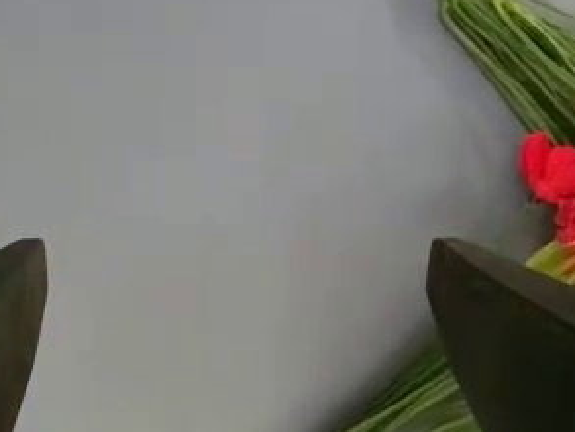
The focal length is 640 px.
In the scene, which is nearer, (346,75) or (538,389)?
(538,389)

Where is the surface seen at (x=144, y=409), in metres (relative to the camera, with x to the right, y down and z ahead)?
(-0.054, 0.072, 0.237)

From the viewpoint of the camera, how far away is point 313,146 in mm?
243

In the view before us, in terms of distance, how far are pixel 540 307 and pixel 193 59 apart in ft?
0.603

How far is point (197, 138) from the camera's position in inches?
9.47

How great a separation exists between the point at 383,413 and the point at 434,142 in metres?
0.098

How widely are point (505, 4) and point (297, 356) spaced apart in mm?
148

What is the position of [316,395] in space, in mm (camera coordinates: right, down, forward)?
(9, 64, 240)

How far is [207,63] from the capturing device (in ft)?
0.793

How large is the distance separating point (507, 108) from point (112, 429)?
18.8 cm

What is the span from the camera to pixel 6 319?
0.081 meters

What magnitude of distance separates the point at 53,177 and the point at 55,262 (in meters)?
0.033

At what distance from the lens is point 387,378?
24.2 centimetres

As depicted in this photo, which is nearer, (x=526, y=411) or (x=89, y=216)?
(x=526, y=411)

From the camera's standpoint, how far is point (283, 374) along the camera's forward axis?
24.0 cm

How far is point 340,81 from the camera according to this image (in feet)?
0.800

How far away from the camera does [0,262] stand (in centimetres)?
8.8

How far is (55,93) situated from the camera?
239mm

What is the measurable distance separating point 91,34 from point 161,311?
0.112m

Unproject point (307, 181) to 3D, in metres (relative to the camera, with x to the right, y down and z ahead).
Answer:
(0.006, -0.013, 0.242)
